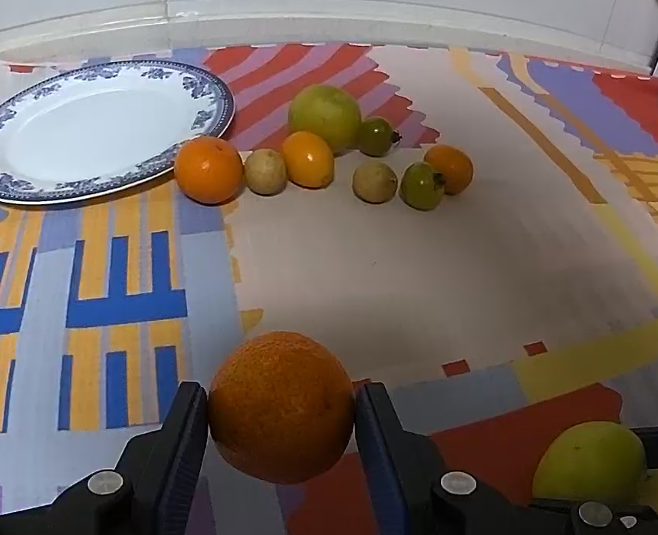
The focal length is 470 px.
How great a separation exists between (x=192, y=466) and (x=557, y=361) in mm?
203

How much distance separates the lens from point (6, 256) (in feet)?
0.75

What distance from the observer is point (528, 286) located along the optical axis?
0.862 feet

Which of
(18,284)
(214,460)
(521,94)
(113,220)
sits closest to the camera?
(214,460)

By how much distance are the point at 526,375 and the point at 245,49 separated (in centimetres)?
39.6

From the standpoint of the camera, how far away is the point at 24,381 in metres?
0.18

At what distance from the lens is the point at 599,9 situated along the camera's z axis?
0.51 metres

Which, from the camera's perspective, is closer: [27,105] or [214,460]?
[214,460]

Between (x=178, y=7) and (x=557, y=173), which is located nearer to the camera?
(x=557, y=173)

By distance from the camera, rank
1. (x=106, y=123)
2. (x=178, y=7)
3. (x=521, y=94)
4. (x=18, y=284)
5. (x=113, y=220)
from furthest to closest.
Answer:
1. (x=521, y=94)
2. (x=178, y=7)
3. (x=106, y=123)
4. (x=113, y=220)
5. (x=18, y=284)

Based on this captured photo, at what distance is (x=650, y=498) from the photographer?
0.561 feet

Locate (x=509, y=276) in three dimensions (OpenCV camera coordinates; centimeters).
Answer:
(10.8, 0.5, 26.7)

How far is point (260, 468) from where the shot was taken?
0.359ft

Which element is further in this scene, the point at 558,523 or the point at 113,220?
the point at 113,220

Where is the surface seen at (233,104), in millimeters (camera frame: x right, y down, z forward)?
(-71, -126, 341)

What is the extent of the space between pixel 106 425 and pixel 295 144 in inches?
7.68

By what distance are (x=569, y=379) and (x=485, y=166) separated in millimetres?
187

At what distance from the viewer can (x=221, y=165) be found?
0.26m

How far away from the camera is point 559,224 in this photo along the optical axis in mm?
313

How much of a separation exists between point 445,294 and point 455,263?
0.087 feet

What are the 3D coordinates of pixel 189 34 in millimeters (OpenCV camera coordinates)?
(-135, -235, 418)

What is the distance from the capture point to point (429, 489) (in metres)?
0.07

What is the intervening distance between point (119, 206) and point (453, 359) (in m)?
0.21
